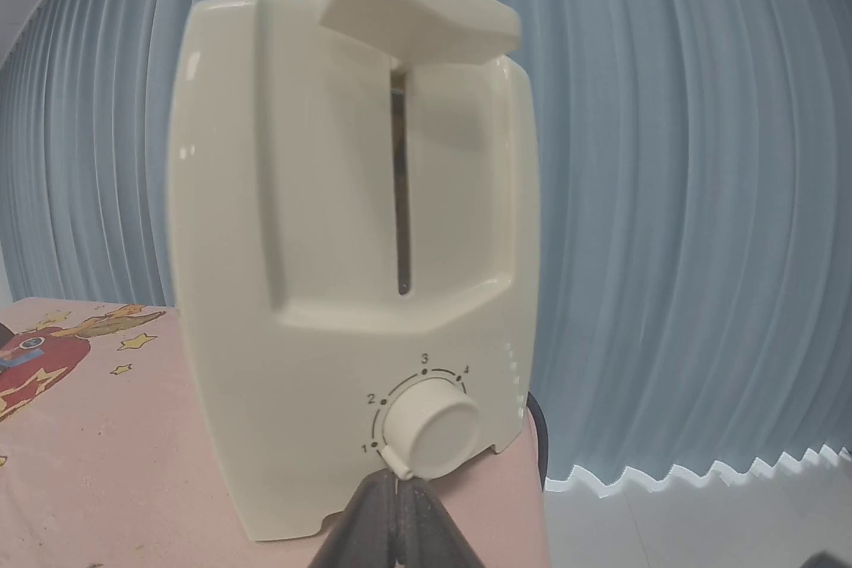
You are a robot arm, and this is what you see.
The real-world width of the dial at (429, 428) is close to 0.032 m.
